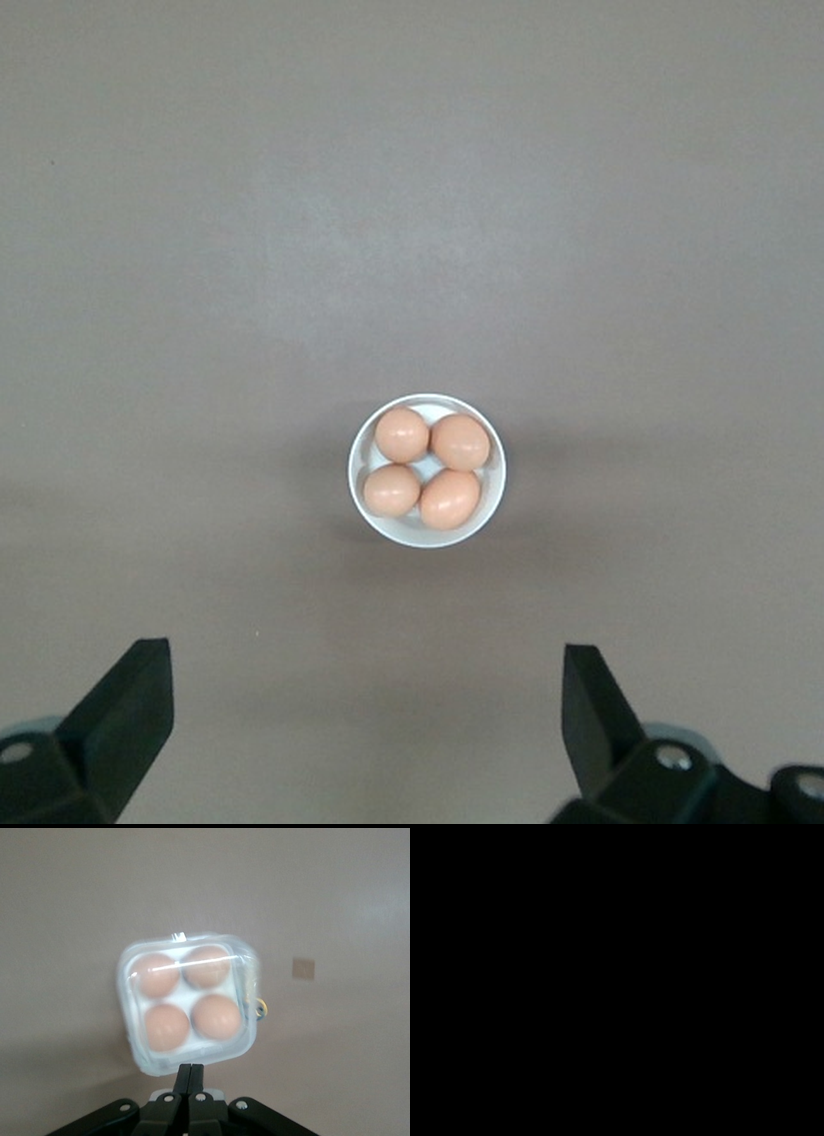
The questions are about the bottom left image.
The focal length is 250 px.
* **breadth of the eggs seen at x=216, y=1017 (inches):** 1.7
* **the box seen at x=134, y=1047 camera distance (inches):** 8.4
